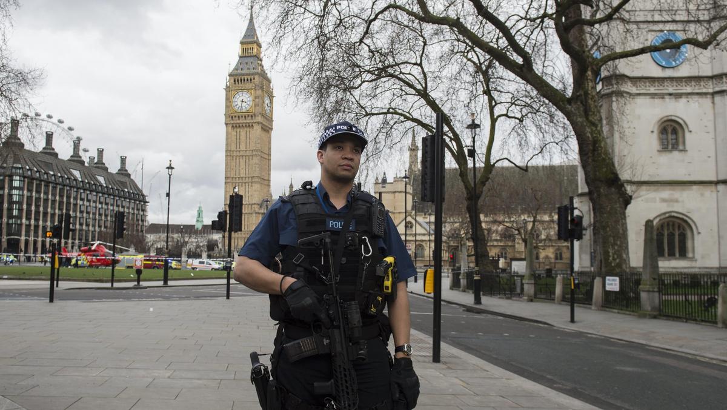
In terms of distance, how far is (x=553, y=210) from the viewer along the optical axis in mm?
65438

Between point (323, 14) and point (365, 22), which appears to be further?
point (365, 22)

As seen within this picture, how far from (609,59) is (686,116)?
16.4 metres

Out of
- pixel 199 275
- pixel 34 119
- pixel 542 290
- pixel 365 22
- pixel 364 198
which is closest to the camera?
pixel 364 198

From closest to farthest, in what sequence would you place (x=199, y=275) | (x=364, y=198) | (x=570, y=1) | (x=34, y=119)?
(x=364, y=198) < (x=34, y=119) < (x=570, y=1) < (x=199, y=275)

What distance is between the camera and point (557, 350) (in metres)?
10.0

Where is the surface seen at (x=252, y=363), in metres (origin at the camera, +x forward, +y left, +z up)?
(2.75, 0.53, -0.76)

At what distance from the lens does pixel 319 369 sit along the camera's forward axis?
2.55 m

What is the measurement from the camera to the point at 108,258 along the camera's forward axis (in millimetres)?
53000

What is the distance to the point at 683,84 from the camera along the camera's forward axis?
3275 centimetres

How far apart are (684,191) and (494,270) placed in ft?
39.0

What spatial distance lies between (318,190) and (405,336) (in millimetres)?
853

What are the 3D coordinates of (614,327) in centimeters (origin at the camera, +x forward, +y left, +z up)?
(1418, -623, -303)

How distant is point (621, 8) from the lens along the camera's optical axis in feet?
66.9

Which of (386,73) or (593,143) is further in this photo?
(386,73)

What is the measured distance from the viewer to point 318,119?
24.0m

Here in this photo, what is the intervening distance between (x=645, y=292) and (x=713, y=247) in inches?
748

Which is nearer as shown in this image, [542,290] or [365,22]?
[365,22]

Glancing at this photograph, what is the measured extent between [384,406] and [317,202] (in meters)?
1.01

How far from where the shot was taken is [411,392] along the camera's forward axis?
2580 millimetres

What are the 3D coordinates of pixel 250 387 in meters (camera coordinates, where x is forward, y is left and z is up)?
(5.70, 1.13, -1.82)

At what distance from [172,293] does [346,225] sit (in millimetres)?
21214

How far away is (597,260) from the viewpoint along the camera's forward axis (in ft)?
72.3
